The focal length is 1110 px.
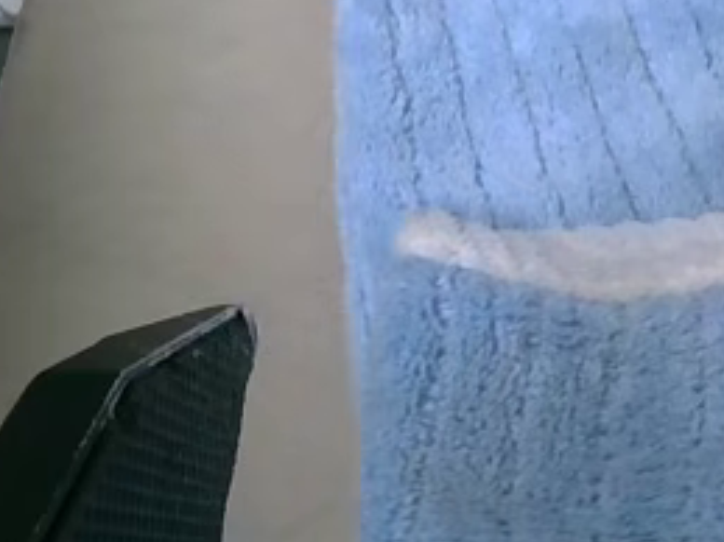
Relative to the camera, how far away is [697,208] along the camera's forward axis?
17.8 centimetres

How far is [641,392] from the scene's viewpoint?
0.506ft

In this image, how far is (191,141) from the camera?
228 millimetres

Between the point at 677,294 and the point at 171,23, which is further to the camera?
the point at 171,23

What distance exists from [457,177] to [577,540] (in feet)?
0.255

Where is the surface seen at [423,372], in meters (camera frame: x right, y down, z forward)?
(0.010, 0.016, 0.170)

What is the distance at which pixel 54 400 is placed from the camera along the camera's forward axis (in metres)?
0.079

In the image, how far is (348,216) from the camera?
0.661 feet

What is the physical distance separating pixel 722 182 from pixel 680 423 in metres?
0.051

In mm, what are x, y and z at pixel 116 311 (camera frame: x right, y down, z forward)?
(-43, 7, 203)

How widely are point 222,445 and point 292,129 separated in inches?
5.21

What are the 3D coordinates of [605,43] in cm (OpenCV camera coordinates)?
(4.7, -4.5, 21.2)

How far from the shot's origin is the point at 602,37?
212 millimetres

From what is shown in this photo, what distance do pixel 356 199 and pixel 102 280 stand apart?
0.160ft

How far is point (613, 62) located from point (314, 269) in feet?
0.228

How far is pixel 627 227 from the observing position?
178 millimetres

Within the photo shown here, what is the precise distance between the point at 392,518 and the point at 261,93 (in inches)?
4.22

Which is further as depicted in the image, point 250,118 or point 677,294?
point 250,118

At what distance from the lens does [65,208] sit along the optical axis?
225mm

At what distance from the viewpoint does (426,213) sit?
193 millimetres
